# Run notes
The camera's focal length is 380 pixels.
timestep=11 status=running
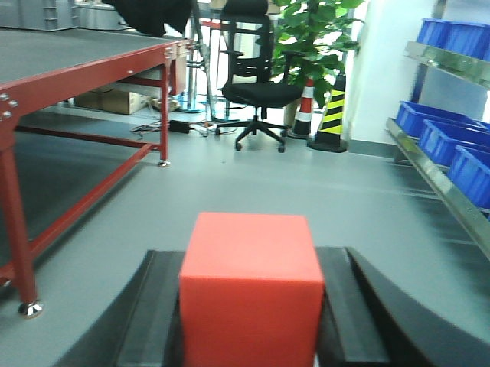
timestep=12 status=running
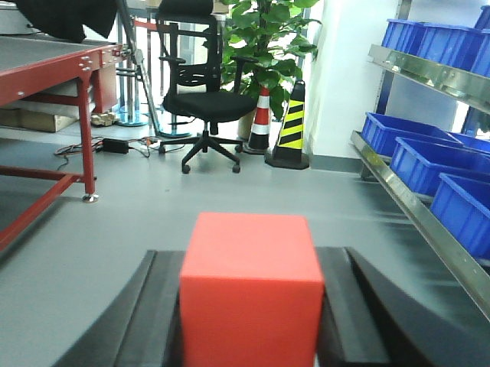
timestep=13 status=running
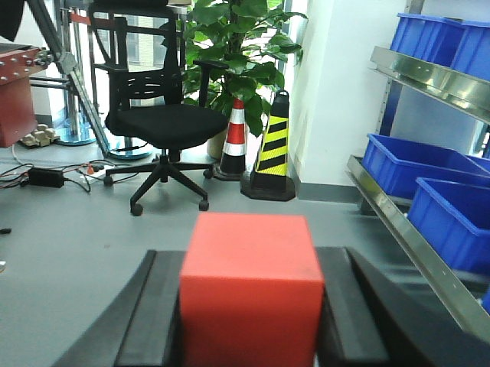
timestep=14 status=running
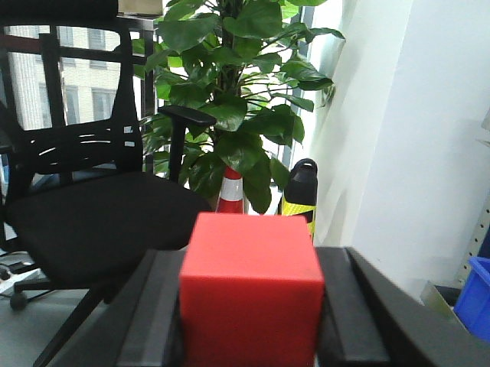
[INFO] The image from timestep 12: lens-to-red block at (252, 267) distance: 0.09 metres
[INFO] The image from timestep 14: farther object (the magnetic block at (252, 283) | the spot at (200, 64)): The spot at (200, 64)
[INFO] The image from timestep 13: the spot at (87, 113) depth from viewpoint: 2.23 metres
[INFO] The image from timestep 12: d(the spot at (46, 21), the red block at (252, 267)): 2.43 metres
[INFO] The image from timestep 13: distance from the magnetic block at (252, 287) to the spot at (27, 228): 2.04 metres
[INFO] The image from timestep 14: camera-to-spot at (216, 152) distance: 1.38 metres
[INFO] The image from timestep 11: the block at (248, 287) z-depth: 0.09 metres
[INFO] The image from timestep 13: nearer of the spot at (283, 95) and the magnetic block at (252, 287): The magnetic block at (252, 287)
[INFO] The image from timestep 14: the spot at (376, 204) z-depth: 1.19 metres
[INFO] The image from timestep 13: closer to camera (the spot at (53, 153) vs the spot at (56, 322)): The spot at (56, 322)
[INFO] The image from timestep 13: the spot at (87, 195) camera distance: 2.14 metres
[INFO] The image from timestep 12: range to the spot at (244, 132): 3.23 metres
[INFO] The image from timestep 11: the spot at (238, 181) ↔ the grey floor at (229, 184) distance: 0.07 metres
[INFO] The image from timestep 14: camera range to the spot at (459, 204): 1.17 metres
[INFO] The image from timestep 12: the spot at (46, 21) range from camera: 2.09 metres
